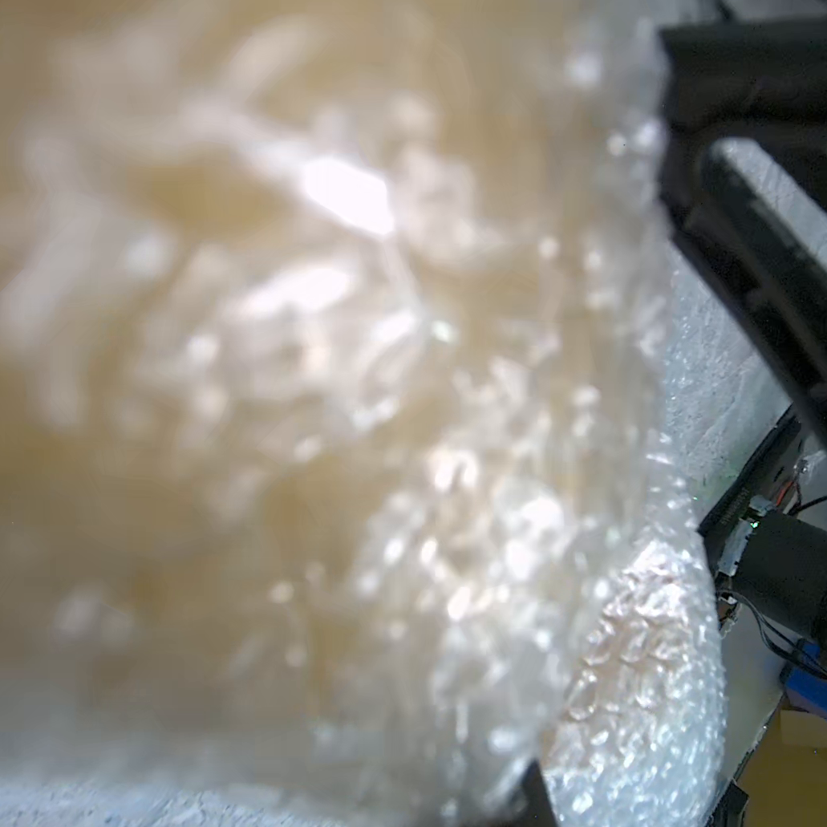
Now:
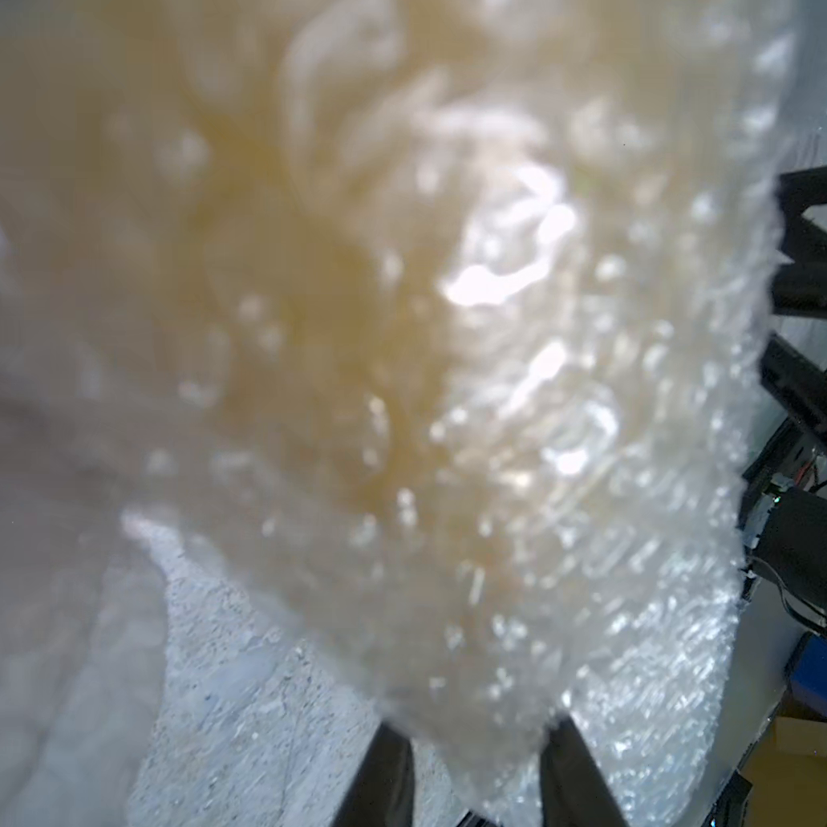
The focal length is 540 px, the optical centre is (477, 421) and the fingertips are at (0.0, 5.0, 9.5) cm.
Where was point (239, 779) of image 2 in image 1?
out of view
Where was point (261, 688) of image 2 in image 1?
[172, 800]
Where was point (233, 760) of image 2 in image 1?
out of view
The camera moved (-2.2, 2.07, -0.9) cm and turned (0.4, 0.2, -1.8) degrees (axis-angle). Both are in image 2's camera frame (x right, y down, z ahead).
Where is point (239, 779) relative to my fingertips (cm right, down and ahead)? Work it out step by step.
Match in image 1: out of view, so can't triangulate
Depth ≈ 14.6 cm
Right of the camera ≈ -6.5 cm
Down from the camera ≈ 9.1 cm
From the fingertips = (right, down, depth) - fingertips = (-6.5, 9.1, 14.6) - (0.0, 5.0, 9.5) = (-6.5, 4.1, 5.1) cm
Between the fingers? no
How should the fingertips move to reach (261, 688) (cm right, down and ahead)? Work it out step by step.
Match in image 1: (172, 800)
Lens distortion: small
Corrected for the turn = (172, 800) rotated by (-0.4, -0.2, 1.8) degrees = (156, 797)
Shift in y = 797 - 688 = 109 px
Pixels from centre = 797 - 421 = 376 px
Depth = (focal length × move down - pixels from centre × move ahead) / shift = (540 × 2.07 - 376 × (-0.9)) / 109 = (1117.8 - (-338.4)) / 109 = 1456.2 / 109 = 13.4 cm
Right of the camera ≈ -5.4 cm
Down from the camera ≈ 6.2 cm
From the fingertips = (right, down, depth) - fingertips = (-5.4, 6.2, 13.4) - (0.0, 5.0, 9.5) = (-5.4, 1.2, 3.9) cm
Between the fingers? no
